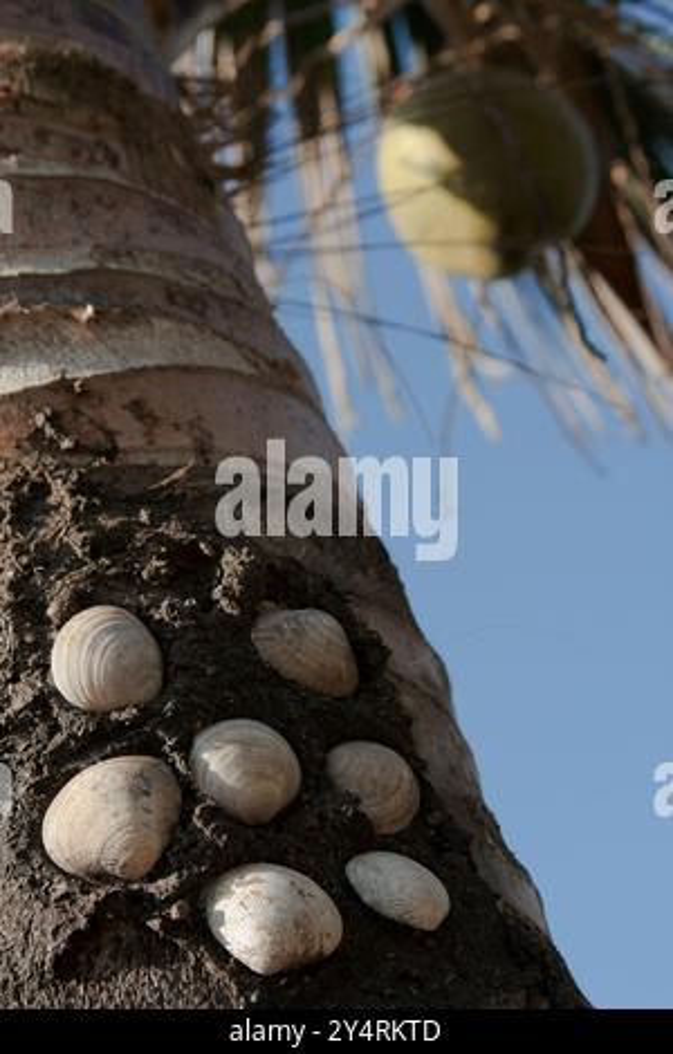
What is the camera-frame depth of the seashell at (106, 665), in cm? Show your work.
Opposite edges: (50, 658), (162, 658)
True size across the view ≈ 3.8 cm
Apparent size = 162 − 50 = 112 px
Focal length ≈ 3280 px
Distance = focal length × true size ÷ apparent size = 3280 × 3.8 ÷ 112 = 111.3 cm
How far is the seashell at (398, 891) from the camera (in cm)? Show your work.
Opposite edges: (347, 863), (449, 914)
True size across the view ≈ 3.7 cm
Apparent size = √((449 − 347)² + (914 − 863)²) = 114 px
Distance = focal length × true size ÷ apparent size = 3280 × 3.7 ÷ 114 = 106.5 cm
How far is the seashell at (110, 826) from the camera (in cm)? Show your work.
Opposite edges: (43, 818), (179, 818)
True size across the view ≈ 4.4 cm
Apparent size = 179 − 43 = 136 px
Distance = focal length × true size ÷ apparent size = 3280 × 4.4 ÷ 136 = 106.1 cm
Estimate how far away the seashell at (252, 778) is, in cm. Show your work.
Opposite edges: (191, 771), (301, 772)
True size across the view ≈ 3.7 cm
Apparent size = √((301 − 191)² + (772 − 771)²) = 110 px
Distance = focal length × true size ÷ apparent size = 3280 × 3.7 ÷ 110 = 110.3 cm
